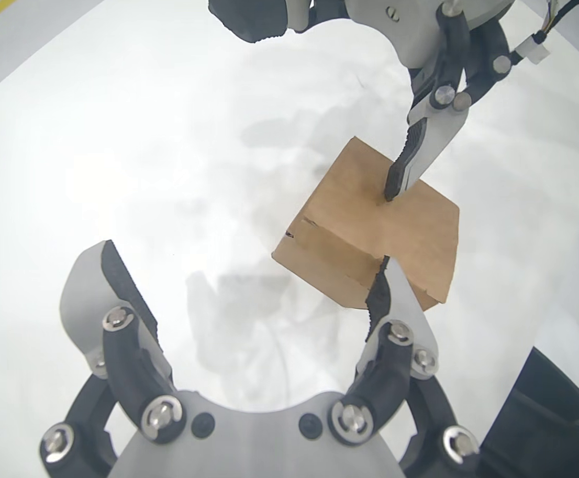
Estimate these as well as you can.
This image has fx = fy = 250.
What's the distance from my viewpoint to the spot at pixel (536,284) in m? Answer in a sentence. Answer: The scene depth at the spot at pixel (536,284) is 0.261 metres.
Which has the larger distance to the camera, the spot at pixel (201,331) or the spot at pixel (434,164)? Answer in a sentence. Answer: Looking at the spot at pixel (201,331) and the spot at pixel (434,164), the one further back is the spot at pixel (434,164).
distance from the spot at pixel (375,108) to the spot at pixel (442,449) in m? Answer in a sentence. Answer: The real-world distance between the spot at pixel (375,108) and the spot at pixel (442,449) is approximately 0.289 metres.
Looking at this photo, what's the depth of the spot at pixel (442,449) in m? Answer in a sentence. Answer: The spot at pixel (442,449) appears at a camera distance of 0.059 metres.
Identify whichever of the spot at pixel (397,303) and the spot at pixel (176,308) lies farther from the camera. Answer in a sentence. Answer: When the spot at pixel (397,303) and the spot at pixel (176,308) are compared by camera distance, the farther is the spot at pixel (176,308).
